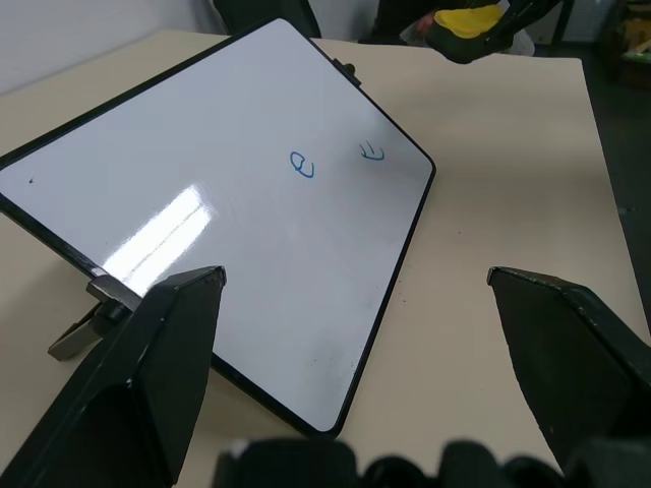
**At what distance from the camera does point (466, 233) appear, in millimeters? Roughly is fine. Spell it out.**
Three hundred twenty-one millimetres

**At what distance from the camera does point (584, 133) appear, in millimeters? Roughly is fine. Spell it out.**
Four hundred twenty-nine millimetres

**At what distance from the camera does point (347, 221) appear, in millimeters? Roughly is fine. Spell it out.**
Two hundred ninety-four millimetres

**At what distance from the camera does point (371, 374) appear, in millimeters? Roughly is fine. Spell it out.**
Two hundred thirty-two millimetres

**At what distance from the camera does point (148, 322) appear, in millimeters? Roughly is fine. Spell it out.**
Sixty-six millimetres

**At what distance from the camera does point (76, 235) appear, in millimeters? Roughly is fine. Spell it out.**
One hundred eighty-five millimetres

